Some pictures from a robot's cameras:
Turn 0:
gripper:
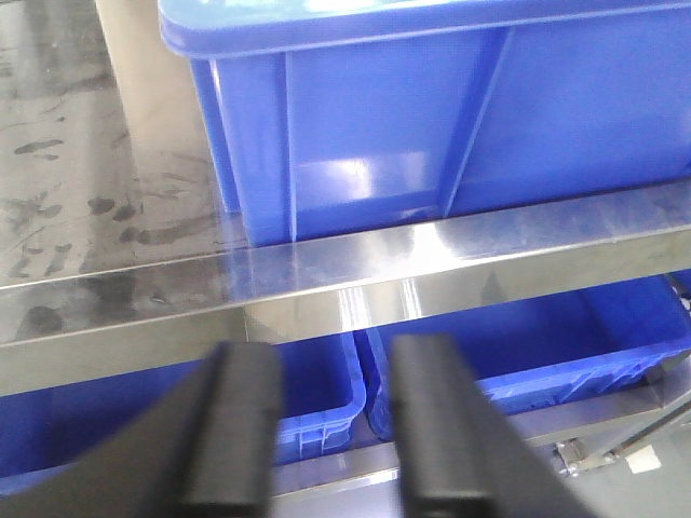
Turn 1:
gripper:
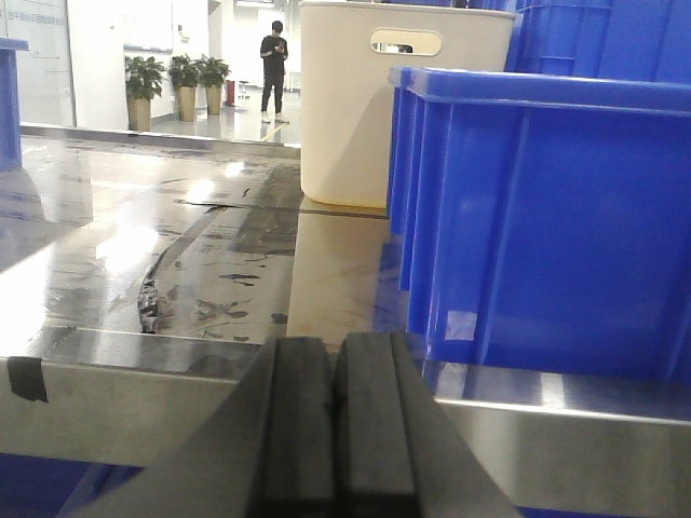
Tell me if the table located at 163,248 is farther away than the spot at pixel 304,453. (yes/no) yes
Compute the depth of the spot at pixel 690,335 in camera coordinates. approx. 11.3 inches
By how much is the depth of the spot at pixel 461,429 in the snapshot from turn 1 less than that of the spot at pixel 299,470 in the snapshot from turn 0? 16.7 inches
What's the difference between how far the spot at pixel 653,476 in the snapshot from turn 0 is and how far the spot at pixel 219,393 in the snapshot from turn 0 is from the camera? approx. 37.2 inches
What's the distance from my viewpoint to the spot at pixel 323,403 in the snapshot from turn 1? approx. 3.7 inches
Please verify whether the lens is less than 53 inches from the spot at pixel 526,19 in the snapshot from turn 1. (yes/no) yes
